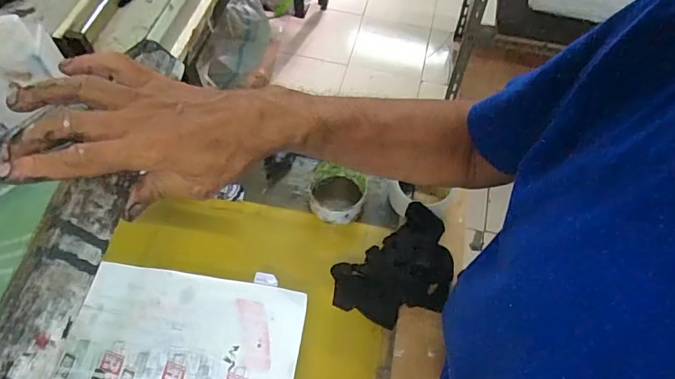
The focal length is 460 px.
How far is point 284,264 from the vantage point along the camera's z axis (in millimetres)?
655

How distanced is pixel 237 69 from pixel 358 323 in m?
1.158

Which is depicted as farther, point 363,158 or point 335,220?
point 335,220

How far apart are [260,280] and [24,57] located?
372 millimetres

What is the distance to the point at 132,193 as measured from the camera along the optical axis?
32.2 cm

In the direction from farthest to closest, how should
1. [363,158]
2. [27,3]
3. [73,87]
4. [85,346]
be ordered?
[27,3], [85,346], [363,158], [73,87]

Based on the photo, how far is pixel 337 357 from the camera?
59.1 cm

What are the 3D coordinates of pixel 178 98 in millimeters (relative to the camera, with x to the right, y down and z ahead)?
(-112, -64, 326)

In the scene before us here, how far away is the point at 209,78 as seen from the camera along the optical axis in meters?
1.342

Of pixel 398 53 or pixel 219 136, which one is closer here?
pixel 219 136

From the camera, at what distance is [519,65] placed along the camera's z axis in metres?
1.660

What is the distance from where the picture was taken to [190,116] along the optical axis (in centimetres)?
32.0

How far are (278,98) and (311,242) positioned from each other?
35.3 centimetres

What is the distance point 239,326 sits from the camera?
0.563m

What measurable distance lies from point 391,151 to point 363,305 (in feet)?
0.818

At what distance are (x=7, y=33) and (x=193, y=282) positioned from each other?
34.5 cm

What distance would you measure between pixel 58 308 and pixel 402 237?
1.322ft

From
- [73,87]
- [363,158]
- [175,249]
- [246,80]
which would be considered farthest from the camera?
[246,80]

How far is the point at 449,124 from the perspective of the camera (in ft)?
1.402

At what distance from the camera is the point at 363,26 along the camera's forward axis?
1.954 meters

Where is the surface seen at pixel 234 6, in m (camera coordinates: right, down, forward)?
(-0.325, -0.583, 1.470)

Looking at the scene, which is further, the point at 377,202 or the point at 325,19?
the point at 325,19

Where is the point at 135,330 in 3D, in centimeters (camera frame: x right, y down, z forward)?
(-24.3, 17.0, 55.8)
